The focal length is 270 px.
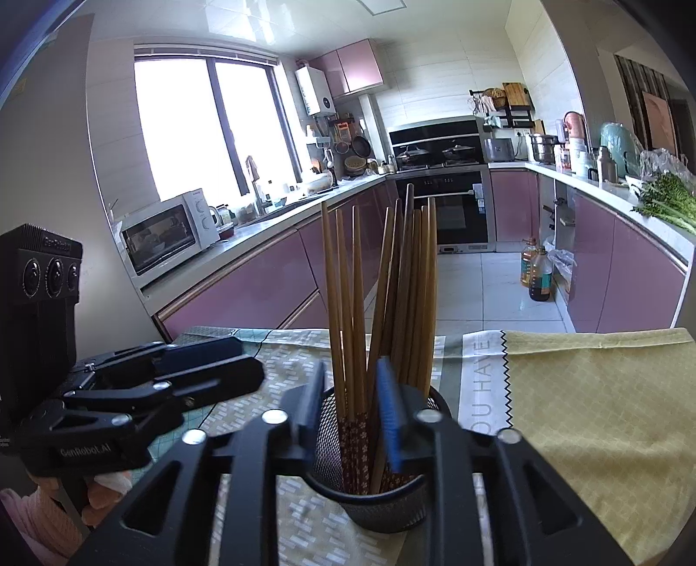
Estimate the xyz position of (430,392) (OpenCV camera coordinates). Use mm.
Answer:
(46, 52, 141)

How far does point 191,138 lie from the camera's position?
120.0cm

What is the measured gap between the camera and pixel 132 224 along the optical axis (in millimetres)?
630

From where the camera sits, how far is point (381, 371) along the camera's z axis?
110mm

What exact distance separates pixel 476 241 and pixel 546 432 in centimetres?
226.8

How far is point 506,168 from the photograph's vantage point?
1658mm

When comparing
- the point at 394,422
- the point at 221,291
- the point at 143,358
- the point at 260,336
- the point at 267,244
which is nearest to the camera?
the point at 394,422

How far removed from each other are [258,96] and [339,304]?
7.879 ft

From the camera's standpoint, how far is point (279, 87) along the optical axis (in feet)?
5.836

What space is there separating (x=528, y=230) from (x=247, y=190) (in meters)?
2.255

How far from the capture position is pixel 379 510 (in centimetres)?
11.5

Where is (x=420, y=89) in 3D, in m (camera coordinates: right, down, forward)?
(0.707, -2.102, 1.960)

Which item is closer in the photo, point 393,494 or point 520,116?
point 393,494

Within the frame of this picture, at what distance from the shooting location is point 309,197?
178.9 cm

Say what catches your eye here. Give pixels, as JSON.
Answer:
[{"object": "cloth", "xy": [600, 401]}, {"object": "black mesh cup", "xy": [370, 492]}]

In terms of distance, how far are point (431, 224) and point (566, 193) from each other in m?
1.538

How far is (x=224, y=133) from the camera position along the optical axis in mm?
1416

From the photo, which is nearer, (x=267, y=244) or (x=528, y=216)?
(x=267, y=244)
